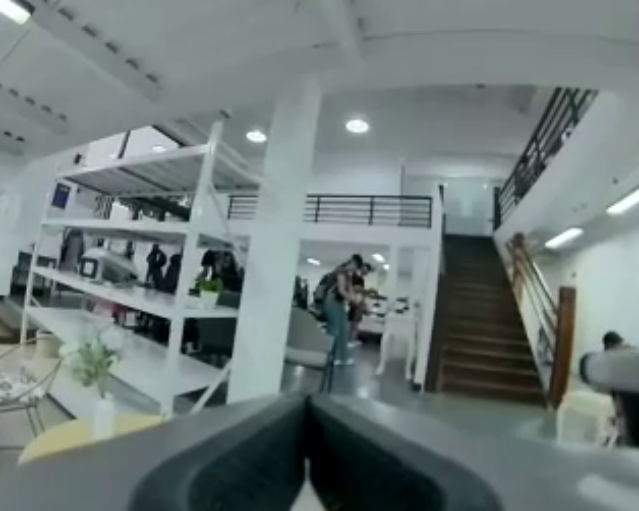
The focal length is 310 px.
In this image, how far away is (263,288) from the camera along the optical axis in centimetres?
174.5

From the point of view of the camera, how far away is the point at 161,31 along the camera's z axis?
5.815 ft

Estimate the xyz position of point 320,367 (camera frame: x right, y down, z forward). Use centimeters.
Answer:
(1.2, 79.5, 211.5)

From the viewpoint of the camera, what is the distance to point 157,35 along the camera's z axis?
1.810 metres

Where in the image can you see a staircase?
(467, 314)

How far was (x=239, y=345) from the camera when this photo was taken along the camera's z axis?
5.621 ft

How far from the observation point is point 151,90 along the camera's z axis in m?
2.361

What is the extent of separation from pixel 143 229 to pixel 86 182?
1.416 metres

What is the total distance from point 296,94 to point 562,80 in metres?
1.717

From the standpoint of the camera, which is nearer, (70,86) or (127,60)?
(127,60)

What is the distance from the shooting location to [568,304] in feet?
8.991

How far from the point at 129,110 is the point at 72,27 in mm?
1200

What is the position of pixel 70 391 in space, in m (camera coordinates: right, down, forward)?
(-1.827, 1.040, 1.777)

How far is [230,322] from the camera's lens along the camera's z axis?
2100 millimetres

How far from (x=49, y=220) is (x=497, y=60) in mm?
3506

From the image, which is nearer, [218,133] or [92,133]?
[218,133]

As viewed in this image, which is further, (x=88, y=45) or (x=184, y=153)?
(x=88, y=45)

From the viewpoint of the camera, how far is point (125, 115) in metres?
2.753
